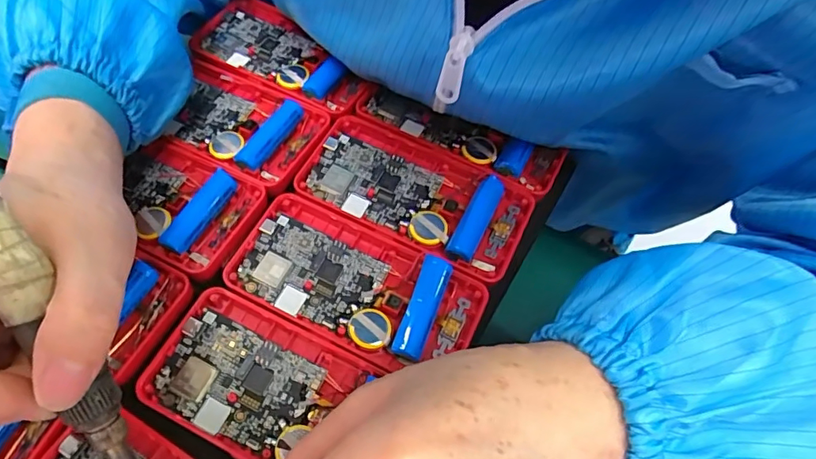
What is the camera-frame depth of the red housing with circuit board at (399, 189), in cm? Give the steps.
Edge pixels: (318, 147), (519, 244)
True size parallel to the image plane ≈ 12.1 cm
Apparent size = √((519 − 318)² + (244 − 147)²) = 223 px
Focal length ≈ 490 px
Depth = focal length × true size ÷ apparent size = 490 × 12.1 ÷ 223 = 26.6 cm
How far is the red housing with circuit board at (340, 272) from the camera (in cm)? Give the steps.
Edge pixels: (247, 236), (466, 346)
True size parallel to the image plane ≈ 12.1 cm
Apparent size = √((466 − 247)² + (346 − 236)²) = 245 px
Depth = focal length × true size ÷ apparent size = 490 × 12.1 ÷ 245 = 24.2 cm
